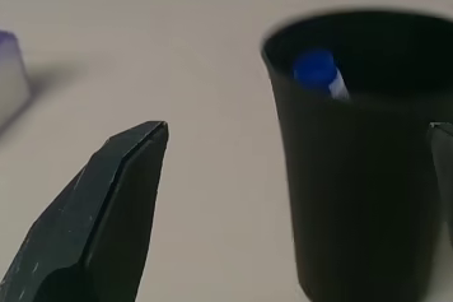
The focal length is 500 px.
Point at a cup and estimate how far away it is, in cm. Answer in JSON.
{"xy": [379, 163], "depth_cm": 17.0}
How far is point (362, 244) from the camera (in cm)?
19.4
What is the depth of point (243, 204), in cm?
29.0
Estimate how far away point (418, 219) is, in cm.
19.2
